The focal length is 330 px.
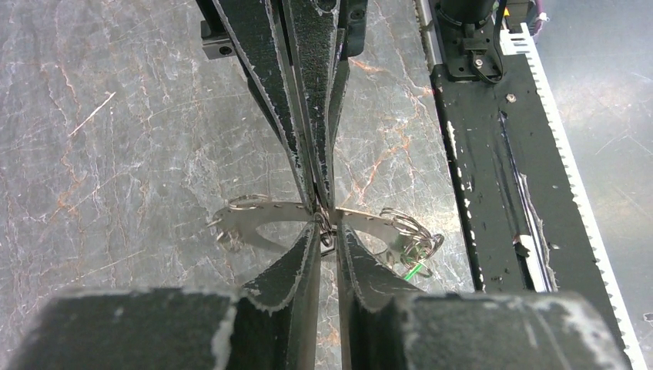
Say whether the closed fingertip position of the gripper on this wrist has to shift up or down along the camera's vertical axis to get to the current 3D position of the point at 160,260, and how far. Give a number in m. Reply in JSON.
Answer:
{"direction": "down", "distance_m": 0.053}

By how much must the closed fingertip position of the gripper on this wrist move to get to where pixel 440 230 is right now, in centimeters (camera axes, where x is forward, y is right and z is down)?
(18.0, 10.9, 2.5)

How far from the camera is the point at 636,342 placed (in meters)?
0.293

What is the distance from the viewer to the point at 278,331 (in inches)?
1.75

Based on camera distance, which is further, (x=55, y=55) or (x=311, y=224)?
(x=55, y=55)

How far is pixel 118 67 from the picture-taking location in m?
0.395

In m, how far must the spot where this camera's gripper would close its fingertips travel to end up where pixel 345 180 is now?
0.200

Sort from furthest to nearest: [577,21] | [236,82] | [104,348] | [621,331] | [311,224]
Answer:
1. [577,21]
2. [236,82]
3. [621,331]
4. [311,224]
5. [104,348]

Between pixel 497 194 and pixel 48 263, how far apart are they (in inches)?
17.61

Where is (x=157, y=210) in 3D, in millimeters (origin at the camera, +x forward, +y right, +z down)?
(335, -176, 24)

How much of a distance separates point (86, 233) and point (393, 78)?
14.37 inches

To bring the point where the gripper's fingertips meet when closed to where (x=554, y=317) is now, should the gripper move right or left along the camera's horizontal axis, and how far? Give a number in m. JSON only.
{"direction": "right", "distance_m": 0.023}

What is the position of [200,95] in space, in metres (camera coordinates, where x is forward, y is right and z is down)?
(0.381, -0.151, -0.103)

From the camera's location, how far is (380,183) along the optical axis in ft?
1.134

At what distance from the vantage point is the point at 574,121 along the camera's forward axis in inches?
14.54

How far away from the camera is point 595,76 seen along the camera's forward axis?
0.389 m

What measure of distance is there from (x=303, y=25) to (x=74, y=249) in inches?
13.45

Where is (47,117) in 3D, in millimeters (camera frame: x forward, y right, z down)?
(371, -320, -77)

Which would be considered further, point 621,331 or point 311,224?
point 621,331

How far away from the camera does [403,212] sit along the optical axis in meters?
0.335

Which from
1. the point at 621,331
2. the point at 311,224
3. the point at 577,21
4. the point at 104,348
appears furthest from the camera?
the point at 577,21

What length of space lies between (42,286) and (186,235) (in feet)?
0.452

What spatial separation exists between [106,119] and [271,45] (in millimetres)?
349

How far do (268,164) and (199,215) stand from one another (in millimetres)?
86

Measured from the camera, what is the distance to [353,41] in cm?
16.3

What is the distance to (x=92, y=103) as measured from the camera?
0.378 m

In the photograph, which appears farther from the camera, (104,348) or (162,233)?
(162,233)
